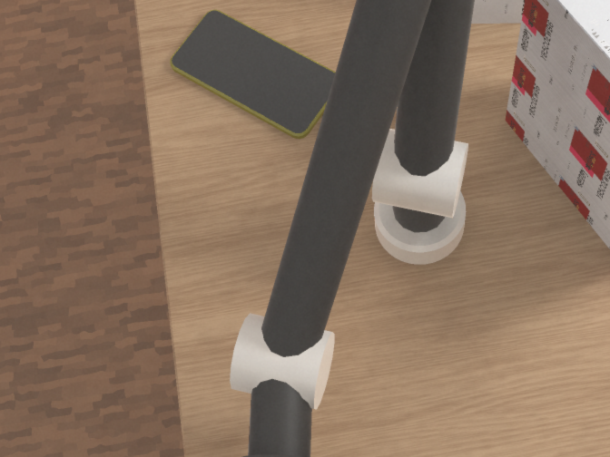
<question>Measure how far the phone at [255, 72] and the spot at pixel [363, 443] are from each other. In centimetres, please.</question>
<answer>34.3 centimetres</answer>
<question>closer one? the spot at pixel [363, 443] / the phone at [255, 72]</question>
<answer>the spot at pixel [363, 443]</answer>
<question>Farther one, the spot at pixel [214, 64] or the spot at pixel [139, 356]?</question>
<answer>the spot at pixel [139, 356]</answer>
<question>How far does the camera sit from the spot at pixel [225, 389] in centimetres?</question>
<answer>87.2 centimetres</answer>
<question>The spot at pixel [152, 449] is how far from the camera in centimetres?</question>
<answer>148.2 centimetres</answer>
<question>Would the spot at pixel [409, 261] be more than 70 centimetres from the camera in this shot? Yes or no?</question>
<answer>yes</answer>
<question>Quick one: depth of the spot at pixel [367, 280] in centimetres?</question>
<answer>89.6 centimetres</answer>
